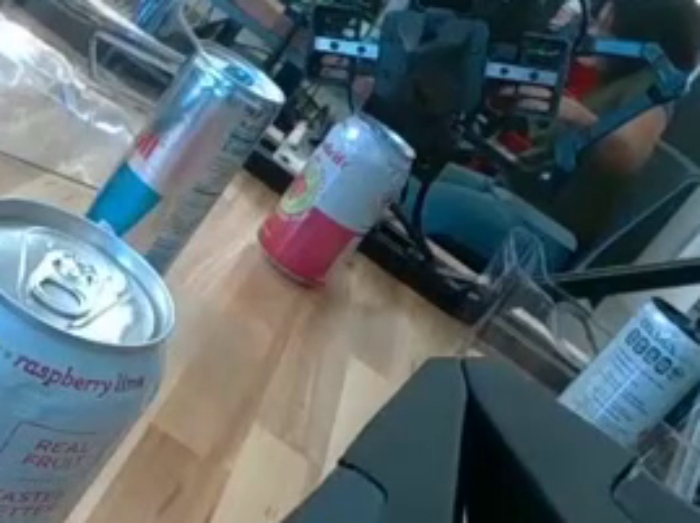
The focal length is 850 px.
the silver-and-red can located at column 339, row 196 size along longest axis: 4.9 inches
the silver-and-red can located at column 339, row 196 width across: 2.4 inches
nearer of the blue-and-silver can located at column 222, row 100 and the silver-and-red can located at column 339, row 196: the blue-and-silver can
